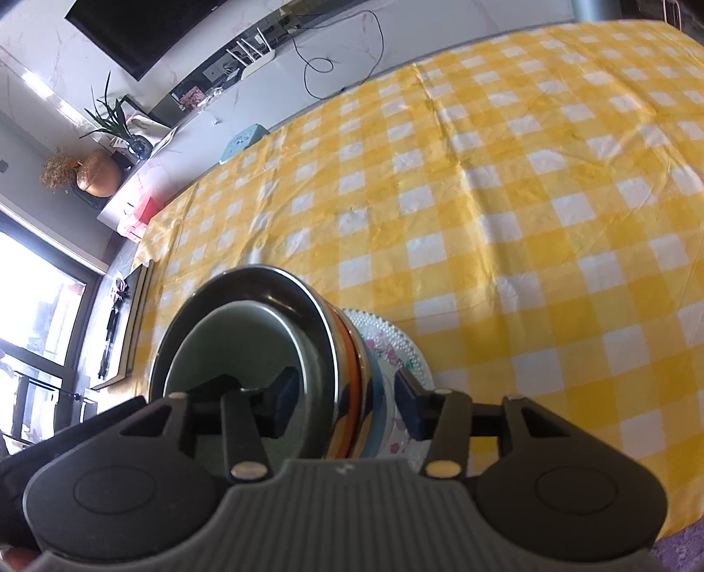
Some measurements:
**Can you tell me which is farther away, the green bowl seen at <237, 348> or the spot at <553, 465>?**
The green bowl seen at <237, 348>

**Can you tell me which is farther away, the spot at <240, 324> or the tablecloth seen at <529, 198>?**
The tablecloth seen at <529, 198>

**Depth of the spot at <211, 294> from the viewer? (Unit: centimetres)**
16.1 centimetres

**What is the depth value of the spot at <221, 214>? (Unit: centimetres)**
46.9 centimetres

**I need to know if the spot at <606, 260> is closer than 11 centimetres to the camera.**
Nope

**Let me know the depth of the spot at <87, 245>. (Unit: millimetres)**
1961 millimetres

